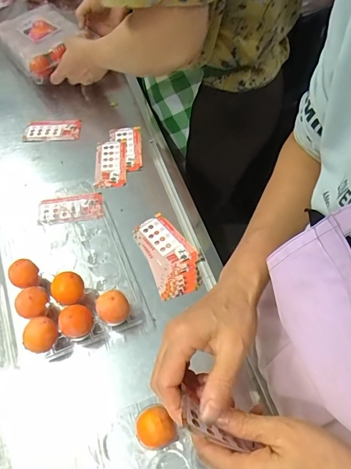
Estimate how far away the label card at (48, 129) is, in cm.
66.4
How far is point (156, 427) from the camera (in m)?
0.37
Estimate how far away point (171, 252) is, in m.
0.52
